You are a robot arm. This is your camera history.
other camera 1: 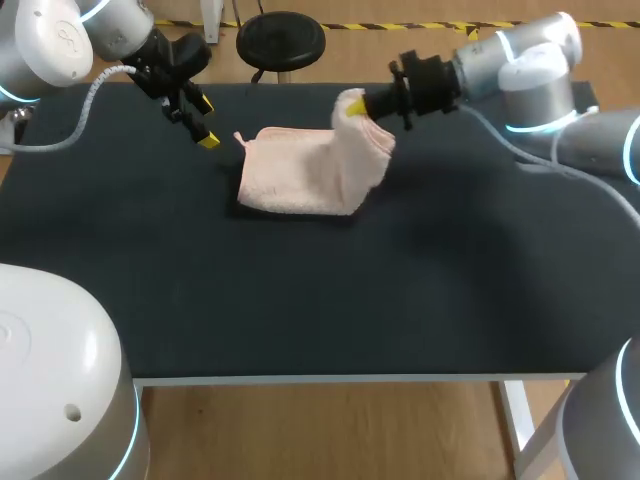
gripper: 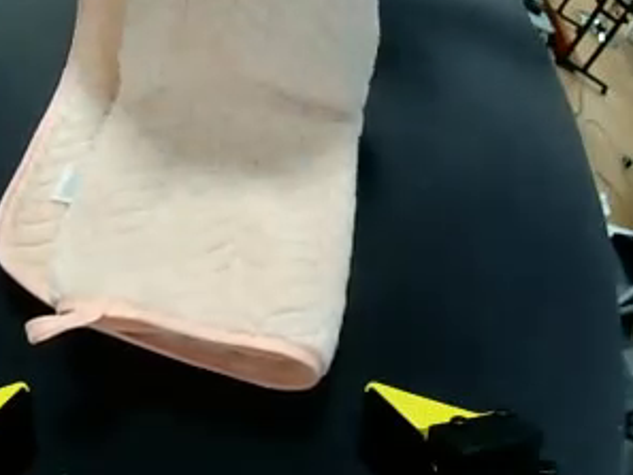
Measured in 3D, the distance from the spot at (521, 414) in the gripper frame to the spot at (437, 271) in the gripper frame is 12.3 cm.
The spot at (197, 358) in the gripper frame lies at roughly 21.7 cm from the camera.
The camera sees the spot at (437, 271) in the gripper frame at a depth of 31.0 cm.
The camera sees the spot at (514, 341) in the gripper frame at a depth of 30.7 cm.
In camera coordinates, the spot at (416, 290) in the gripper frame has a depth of 29.9 cm.
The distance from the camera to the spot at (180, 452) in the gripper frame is 21.3 cm.
